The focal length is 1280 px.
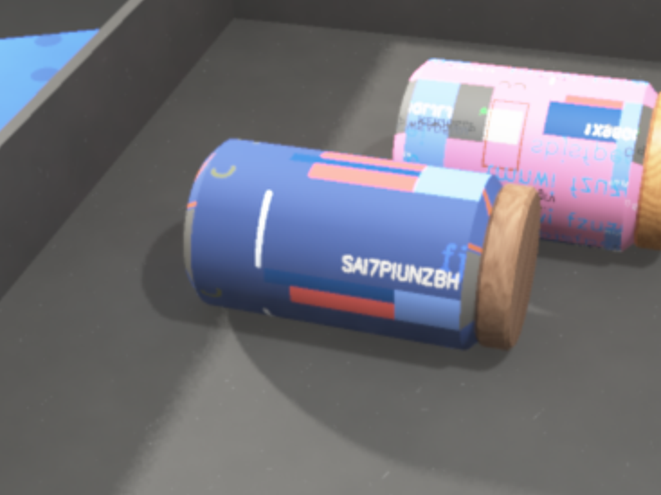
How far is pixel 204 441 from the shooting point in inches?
21.13

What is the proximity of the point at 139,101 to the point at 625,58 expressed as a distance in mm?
298

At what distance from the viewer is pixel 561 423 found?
1.767 feet

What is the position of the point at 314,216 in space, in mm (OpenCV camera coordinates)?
(-7, -13, 547)

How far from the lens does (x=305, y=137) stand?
0.733 meters

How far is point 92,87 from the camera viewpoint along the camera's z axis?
2.231ft

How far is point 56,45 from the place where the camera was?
0.846 meters

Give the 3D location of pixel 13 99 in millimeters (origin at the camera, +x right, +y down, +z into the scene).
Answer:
(-197, -92, 789)

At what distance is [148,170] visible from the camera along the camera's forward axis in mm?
711

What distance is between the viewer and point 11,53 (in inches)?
33.09

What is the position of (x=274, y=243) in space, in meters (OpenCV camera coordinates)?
(-0.024, -0.002, 0.551)

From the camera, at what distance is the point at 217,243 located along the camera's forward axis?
559 mm

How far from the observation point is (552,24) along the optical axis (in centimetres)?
79.4
